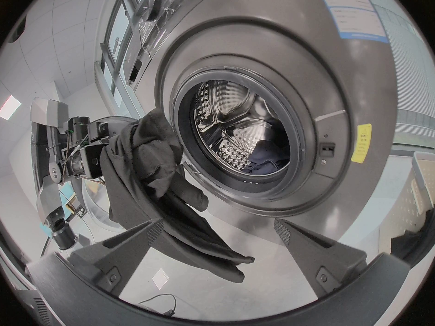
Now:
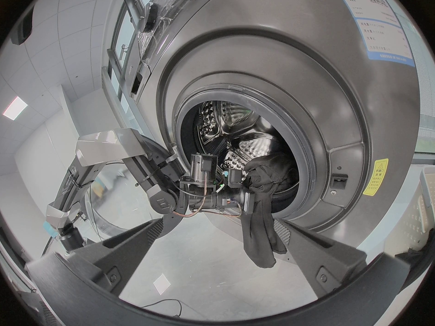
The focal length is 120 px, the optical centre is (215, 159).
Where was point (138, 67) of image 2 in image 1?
[139, 54]
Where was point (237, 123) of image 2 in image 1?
[231, 112]
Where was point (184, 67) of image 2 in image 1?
[184, 52]
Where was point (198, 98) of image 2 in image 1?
[196, 79]
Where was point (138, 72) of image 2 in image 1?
[139, 58]
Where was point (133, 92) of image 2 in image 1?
[131, 79]
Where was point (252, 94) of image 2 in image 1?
[245, 73]
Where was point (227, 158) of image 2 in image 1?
[222, 146]
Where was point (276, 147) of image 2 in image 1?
[270, 135]
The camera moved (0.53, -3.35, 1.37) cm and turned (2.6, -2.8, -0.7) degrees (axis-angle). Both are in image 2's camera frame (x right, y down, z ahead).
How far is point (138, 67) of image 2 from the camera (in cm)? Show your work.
Match in image 1: (139, 54)
Lens distortion: too large to triangulate
Estimated depth ≈ 20.0 cm
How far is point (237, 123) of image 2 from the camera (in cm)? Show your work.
Match in image 1: (231, 112)
Lens distortion: small
With the camera's turn undone = (231, 112) rotated by (-2.6, 2.8, 0.7) degrees = (237, 118)
Parallax in y = 118 − 123 = -5 px, too small to triangulate
Estimated depth ≈ 51.7 cm
